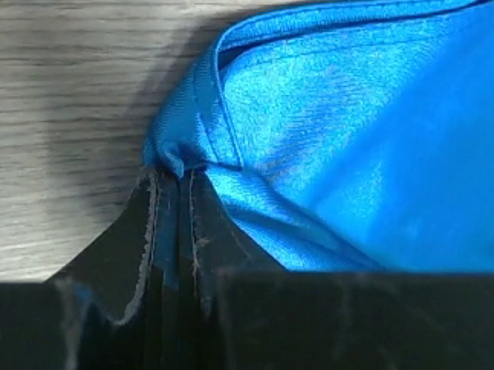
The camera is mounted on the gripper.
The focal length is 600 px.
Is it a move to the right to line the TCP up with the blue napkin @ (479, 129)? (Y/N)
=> Y
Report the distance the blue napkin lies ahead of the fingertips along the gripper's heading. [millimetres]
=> 32 millimeters
